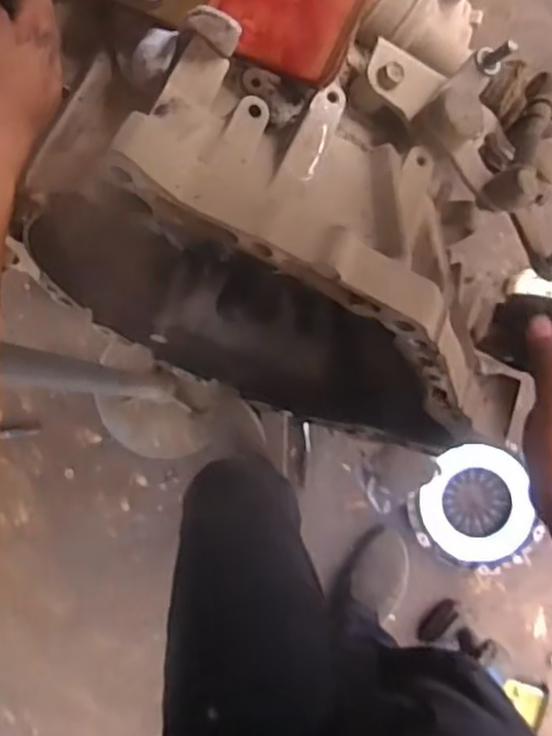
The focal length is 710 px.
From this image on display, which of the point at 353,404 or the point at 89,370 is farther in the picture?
the point at 89,370

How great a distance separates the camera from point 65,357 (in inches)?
58.67

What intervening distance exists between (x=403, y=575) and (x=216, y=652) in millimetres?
778

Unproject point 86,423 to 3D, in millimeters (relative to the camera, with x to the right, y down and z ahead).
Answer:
(-388, 111, 1467)

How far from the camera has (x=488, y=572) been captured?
1421mm

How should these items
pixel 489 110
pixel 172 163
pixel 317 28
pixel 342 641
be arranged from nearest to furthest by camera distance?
pixel 172 163 < pixel 317 28 < pixel 489 110 < pixel 342 641

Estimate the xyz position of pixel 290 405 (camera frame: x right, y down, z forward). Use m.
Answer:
(0.012, 0.031, 0.617)

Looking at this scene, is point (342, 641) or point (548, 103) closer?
point (548, 103)

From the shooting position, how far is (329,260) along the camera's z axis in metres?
0.335

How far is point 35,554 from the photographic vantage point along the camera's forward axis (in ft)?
4.854

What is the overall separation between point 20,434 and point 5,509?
15.7 cm

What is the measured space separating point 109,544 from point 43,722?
0.362 meters

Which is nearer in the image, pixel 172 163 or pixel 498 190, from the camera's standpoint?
pixel 172 163

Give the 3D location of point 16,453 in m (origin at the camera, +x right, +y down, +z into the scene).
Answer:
(-0.537, 0.173, 1.481)

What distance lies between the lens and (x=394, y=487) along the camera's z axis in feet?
3.649

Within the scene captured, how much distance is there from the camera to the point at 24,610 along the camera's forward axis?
148.0cm

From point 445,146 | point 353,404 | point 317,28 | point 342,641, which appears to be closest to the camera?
point 317,28

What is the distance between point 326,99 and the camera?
384mm

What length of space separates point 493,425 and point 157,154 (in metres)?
0.286

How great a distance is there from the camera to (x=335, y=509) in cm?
139.1

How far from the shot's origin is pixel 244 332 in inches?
24.28

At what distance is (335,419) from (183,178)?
30.4 centimetres

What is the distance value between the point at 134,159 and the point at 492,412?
0.288 m
